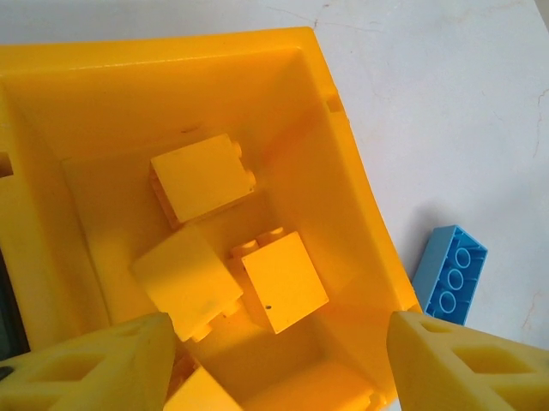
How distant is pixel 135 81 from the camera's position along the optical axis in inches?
4.59

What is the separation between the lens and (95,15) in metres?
0.18

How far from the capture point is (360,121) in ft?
0.77

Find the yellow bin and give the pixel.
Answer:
[342,170]

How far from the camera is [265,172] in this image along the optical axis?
18.8 cm

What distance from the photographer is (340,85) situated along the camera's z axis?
0.23m

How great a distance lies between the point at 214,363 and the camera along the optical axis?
16.6 cm

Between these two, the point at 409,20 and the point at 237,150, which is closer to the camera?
the point at 237,150

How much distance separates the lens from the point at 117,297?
0.510ft

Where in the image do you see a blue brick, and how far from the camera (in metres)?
(449,275), 0.216 metres

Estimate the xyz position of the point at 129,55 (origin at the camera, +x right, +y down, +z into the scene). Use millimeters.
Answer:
(-47, -48, 108)

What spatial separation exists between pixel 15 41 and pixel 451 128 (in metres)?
0.29

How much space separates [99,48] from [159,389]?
0.331 ft

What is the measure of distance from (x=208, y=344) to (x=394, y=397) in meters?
0.09

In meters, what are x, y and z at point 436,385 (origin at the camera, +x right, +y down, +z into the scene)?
(0.032, 0.036, 0.067)

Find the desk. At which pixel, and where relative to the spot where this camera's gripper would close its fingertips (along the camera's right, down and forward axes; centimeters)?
(447, 102), offset (13.8, -11.8, 17.7)

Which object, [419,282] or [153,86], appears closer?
[153,86]

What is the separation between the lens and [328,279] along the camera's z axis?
15.8 cm

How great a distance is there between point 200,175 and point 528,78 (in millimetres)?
339

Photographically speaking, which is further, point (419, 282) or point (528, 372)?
point (419, 282)
